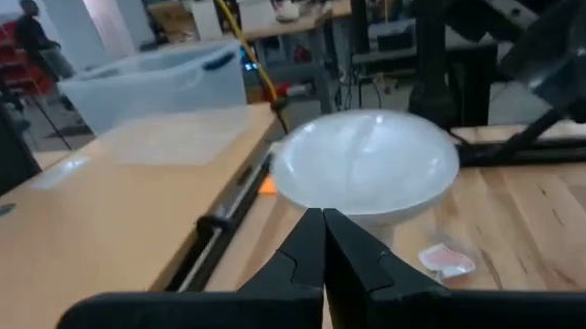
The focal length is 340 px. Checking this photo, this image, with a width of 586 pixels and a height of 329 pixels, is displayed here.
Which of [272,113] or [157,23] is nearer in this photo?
[272,113]

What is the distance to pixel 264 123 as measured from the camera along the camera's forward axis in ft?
3.52

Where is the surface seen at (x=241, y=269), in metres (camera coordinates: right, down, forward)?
(-0.085, 0.174, 0.555)

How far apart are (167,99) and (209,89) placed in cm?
10.7

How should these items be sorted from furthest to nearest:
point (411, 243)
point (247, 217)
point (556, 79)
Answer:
point (247, 217), point (411, 243), point (556, 79)

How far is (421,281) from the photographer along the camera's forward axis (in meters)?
0.06

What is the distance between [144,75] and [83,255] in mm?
405

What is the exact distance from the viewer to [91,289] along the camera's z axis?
567 millimetres

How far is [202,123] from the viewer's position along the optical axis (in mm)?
866

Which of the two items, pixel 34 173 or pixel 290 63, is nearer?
pixel 34 173

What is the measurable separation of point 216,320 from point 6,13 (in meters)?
6.64

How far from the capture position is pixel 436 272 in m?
0.46

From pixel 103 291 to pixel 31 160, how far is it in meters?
0.76

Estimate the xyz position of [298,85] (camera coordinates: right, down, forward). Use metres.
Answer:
(0.046, -0.625, 2.650)

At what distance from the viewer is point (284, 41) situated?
322.1 centimetres

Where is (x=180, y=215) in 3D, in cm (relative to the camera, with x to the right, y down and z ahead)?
(-23.7, 10.8, 70.9)

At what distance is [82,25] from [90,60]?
534 millimetres

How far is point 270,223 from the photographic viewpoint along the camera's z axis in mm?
644

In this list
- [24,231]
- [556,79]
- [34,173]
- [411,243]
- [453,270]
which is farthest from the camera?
[34,173]

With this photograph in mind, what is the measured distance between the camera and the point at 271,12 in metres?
2.25

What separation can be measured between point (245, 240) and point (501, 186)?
1.570 feet

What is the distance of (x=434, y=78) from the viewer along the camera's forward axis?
594mm

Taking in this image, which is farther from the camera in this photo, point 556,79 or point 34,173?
point 34,173
